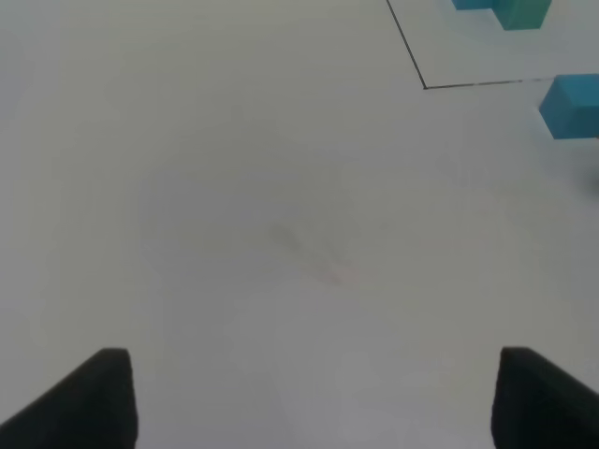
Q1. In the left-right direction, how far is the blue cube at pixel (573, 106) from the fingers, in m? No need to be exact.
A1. right by 0.23

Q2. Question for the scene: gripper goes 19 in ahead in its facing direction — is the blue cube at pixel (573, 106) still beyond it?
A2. nope

